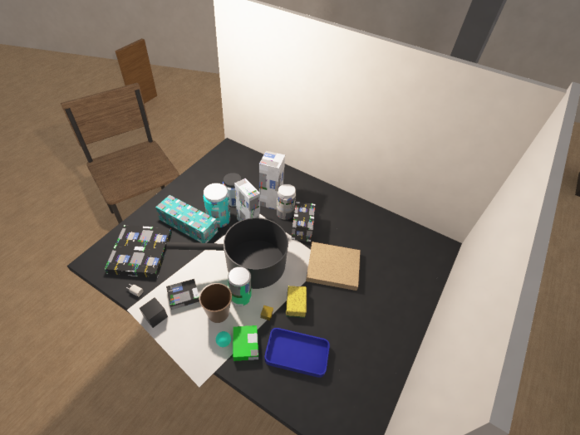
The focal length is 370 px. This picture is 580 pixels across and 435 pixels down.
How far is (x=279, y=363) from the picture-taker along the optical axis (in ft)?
3.303

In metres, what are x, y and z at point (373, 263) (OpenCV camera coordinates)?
(0.279, 0.155, 1.255)

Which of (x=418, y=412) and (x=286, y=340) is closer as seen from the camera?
(x=418, y=412)

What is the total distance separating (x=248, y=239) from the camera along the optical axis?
1271mm

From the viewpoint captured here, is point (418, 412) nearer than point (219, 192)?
Yes

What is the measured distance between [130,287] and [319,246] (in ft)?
2.013

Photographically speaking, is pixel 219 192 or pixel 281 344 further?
pixel 219 192

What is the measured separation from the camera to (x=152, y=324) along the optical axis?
1.034 metres

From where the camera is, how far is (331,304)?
3.747ft

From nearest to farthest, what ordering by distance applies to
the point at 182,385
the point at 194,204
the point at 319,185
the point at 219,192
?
the point at 219,192, the point at 194,204, the point at 319,185, the point at 182,385

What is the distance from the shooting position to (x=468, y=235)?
1296 mm

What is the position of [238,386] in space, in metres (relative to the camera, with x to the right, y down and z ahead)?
(-0.137, 0.444, 0.961)

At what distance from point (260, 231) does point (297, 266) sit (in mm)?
173

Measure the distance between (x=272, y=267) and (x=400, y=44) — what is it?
71.5 cm

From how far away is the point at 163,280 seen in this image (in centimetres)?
115.6

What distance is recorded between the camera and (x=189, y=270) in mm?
1186

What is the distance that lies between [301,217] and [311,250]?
119mm

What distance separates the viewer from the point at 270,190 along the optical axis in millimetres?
1322

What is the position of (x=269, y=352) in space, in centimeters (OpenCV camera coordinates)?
(-5.7, 37.6, 102.4)

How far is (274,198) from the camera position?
134.7 cm

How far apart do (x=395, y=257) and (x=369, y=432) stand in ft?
1.845

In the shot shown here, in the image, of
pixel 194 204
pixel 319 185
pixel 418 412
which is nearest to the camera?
pixel 418 412

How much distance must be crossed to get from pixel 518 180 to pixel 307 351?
2.275ft
